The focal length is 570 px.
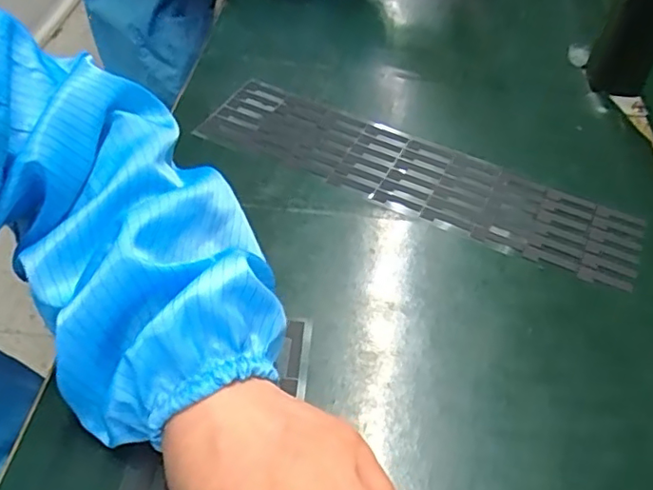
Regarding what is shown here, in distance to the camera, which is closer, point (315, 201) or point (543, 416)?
point (543, 416)

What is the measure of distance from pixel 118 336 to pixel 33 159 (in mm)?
97

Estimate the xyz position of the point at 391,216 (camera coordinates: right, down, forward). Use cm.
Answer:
(4.5, -2.0, 38.8)

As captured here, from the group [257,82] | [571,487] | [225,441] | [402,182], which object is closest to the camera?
[225,441]

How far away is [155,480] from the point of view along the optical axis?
28.3cm

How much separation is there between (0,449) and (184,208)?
20.6cm

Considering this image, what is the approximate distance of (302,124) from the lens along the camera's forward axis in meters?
0.45

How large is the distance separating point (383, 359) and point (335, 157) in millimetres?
170

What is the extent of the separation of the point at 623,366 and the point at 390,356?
0.14 m

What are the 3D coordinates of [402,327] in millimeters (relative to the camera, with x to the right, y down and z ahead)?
(46, 49, 334)

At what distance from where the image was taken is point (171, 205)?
0.956 ft

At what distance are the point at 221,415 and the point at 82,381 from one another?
6.7cm

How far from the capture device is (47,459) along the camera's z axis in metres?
0.29

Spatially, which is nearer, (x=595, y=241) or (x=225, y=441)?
(x=225, y=441)

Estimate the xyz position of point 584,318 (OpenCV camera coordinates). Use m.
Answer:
(0.160, 0.046, 0.336)

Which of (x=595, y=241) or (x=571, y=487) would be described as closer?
(x=571, y=487)

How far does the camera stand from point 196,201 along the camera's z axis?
0.31 meters

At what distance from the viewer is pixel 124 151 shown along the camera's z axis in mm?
327

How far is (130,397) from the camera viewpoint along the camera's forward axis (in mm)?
263

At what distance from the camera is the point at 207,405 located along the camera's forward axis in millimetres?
251

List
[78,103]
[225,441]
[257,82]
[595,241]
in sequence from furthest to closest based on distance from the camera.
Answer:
[257,82]
[595,241]
[78,103]
[225,441]

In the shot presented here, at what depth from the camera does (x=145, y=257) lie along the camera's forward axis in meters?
0.26

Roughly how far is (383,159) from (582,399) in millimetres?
219
